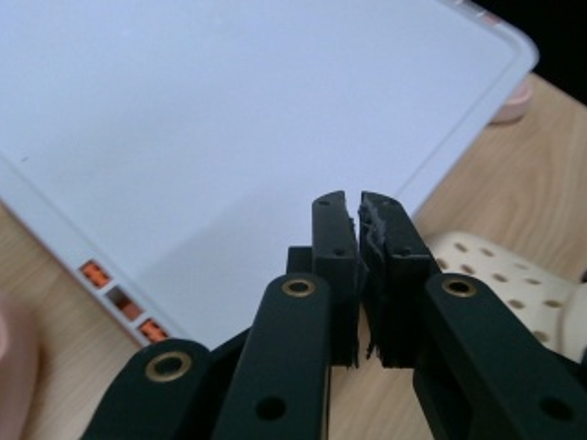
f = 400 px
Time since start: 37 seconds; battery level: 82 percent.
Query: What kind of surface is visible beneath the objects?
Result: They are on a light brown surface with a wood-grain look.
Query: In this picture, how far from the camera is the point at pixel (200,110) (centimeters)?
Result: 16.2
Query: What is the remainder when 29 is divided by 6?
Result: Five
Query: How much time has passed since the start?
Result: 37 seconds have passed since the start.
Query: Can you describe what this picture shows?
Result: A black two-fingered gripper points toward a large flat white panel with orange bits at its edge, with a cream piece full of holes and some pink objects nearby.
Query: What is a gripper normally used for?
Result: Grasping and holding objects
